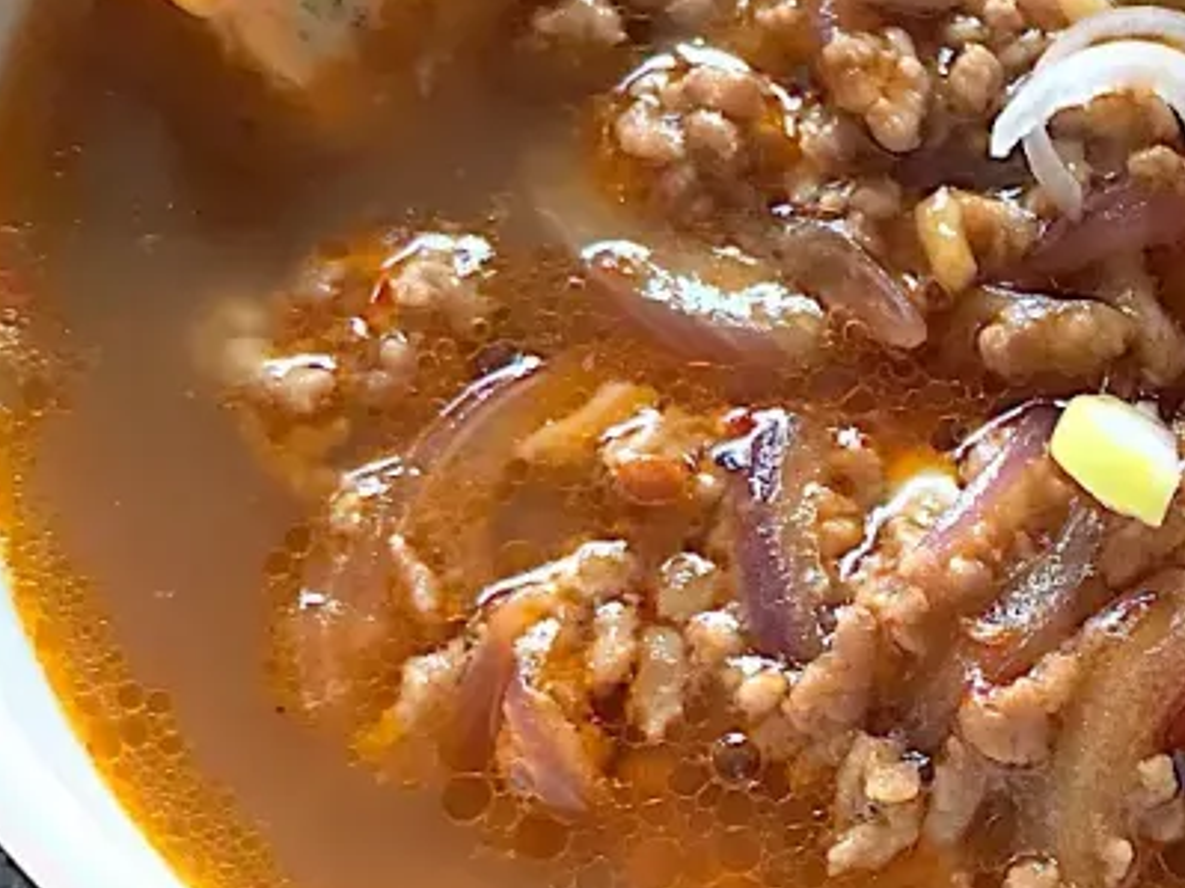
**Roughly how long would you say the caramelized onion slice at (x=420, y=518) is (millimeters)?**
The physical length of the caramelized onion slice at (x=420, y=518) comes to roughly 30 millimeters.

